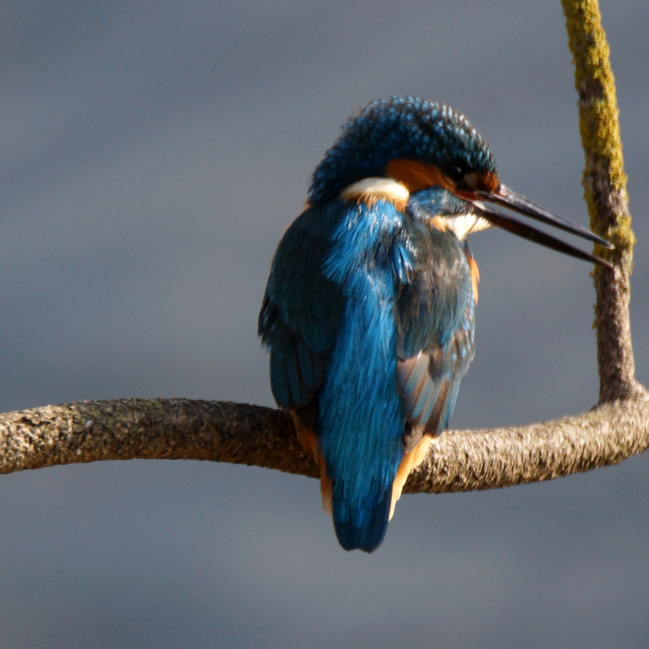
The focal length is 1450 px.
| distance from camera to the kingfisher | 0.382 m |
